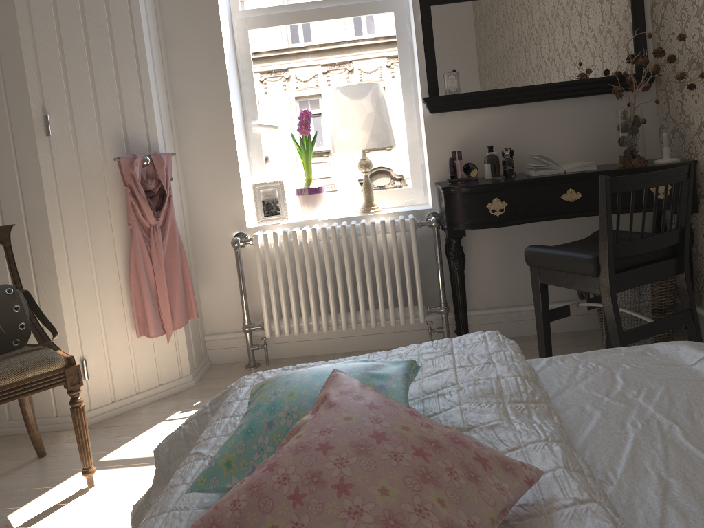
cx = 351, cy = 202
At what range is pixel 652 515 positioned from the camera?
33.3 inches

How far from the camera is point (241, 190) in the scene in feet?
10.1

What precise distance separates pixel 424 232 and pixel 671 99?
4.25ft

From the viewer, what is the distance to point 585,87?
2.91 metres

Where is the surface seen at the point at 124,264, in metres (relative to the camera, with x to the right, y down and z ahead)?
(-1.01, 0.27, 2.68)

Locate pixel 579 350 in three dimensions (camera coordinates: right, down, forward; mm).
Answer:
(1050, 679, 2795)

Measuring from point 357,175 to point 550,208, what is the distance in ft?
3.54

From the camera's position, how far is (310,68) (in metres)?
3.26

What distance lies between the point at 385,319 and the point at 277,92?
4.38 ft

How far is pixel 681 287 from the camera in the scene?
7.27 ft

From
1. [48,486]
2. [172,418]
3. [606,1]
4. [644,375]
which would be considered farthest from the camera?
[606,1]

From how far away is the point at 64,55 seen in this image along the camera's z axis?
2523 mm

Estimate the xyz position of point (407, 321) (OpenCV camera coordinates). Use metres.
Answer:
(0.28, 0.60, 3.09)

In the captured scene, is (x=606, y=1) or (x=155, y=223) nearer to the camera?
(x=155, y=223)

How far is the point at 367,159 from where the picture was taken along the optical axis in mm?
3110

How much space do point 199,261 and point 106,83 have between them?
3.28 ft

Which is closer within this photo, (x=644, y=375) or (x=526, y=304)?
(x=644, y=375)

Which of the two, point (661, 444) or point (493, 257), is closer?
point (661, 444)

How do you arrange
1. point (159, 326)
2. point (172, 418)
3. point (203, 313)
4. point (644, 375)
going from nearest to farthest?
point (644, 375) → point (172, 418) → point (159, 326) → point (203, 313)

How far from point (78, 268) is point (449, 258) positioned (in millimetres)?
1691

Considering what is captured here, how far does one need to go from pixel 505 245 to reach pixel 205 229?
5.01 feet

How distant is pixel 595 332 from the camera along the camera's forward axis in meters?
3.01

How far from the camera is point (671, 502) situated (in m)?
0.87
